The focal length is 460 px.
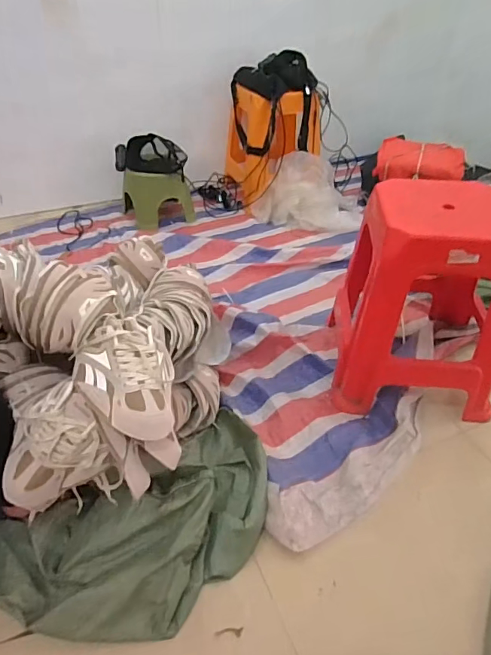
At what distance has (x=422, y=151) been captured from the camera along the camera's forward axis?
1.829m

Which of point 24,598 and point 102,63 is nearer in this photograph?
point 24,598

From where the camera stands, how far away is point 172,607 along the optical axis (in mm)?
789

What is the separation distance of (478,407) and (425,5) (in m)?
1.870

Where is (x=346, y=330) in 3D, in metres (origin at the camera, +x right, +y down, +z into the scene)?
(0.248, 0.008, 1.127)

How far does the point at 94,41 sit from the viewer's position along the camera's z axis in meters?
1.748

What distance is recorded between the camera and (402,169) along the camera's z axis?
1774 mm

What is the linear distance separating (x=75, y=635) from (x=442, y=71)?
2456mm

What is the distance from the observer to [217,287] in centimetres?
149.5

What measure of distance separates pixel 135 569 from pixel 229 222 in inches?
53.35

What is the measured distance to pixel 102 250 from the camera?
1660 mm

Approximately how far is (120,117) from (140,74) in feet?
0.606

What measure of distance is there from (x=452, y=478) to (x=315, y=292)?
0.682 metres

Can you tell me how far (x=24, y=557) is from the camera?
79.7cm

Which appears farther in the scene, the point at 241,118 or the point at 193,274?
the point at 241,118

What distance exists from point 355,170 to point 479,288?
1066 mm

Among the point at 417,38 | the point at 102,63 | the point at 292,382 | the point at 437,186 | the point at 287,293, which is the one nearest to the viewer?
the point at 437,186

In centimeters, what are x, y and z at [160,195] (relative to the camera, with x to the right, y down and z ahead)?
(-32.9, -50.9, 176.0)

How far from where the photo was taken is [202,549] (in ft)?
2.823

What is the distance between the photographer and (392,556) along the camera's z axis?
2.978 ft

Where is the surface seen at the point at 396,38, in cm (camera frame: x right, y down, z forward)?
(71.9, -137.4, 217.4)

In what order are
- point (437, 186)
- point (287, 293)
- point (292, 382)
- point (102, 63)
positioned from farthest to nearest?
point (102, 63) → point (287, 293) → point (292, 382) → point (437, 186)

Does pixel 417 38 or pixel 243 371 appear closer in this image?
pixel 243 371
